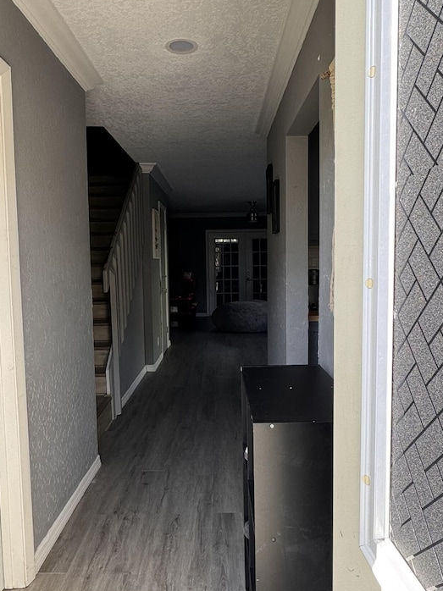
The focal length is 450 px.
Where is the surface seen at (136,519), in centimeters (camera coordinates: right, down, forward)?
(-44, 117, 236)

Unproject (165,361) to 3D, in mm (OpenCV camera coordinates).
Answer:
(-771, 903, 6199)

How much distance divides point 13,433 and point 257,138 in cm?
328

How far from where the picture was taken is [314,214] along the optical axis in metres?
4.34

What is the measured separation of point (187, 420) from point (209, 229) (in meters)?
7.33

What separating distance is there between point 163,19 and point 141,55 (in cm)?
40

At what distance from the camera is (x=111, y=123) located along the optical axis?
11.9 feet

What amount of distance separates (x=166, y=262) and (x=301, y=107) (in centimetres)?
530

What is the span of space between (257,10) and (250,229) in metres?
8.56

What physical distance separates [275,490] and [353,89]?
1058 mm

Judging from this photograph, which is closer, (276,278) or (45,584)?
(45,584)

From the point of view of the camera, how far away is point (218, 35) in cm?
227

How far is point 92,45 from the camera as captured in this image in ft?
7.60

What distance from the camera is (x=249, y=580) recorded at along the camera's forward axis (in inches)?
62.0

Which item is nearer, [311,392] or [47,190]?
[311,392]

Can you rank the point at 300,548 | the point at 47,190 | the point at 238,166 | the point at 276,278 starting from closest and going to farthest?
1. the point at 300,548
2. the point at 47,190
3. the point at 276,278
4. the point at 238,166

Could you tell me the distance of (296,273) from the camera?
288 centimetres

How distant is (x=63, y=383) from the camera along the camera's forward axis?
7.67 ft

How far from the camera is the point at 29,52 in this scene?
6.37 ft

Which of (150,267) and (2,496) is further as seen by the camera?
(150,267)

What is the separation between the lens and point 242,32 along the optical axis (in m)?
2.25

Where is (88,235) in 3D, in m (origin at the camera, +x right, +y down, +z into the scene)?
(-0.84, -0.38, 2.85)

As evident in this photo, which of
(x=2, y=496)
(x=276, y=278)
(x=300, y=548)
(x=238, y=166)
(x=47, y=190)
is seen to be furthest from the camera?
(x=238, y=166)
